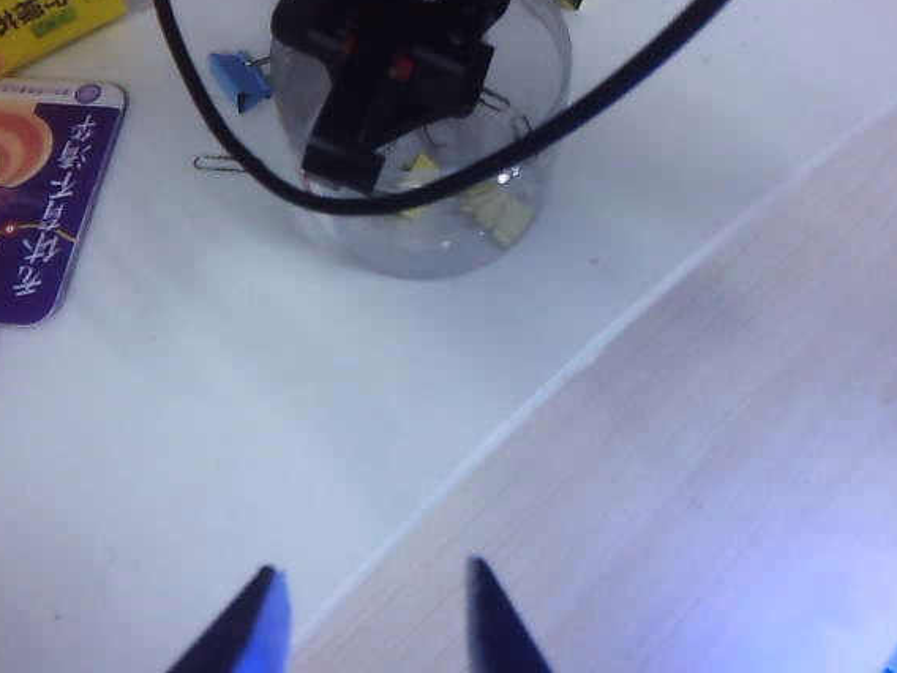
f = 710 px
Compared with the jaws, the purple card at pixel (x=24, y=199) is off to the left.
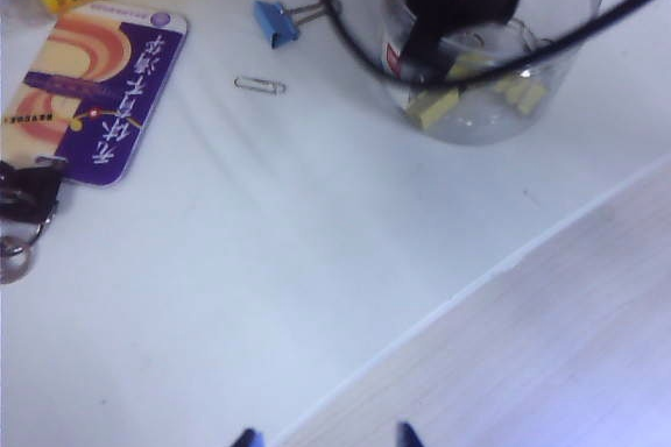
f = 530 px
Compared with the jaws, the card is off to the left.
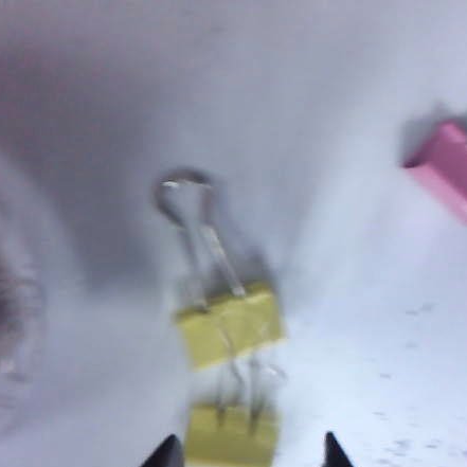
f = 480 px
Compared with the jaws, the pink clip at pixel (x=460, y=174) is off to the right.
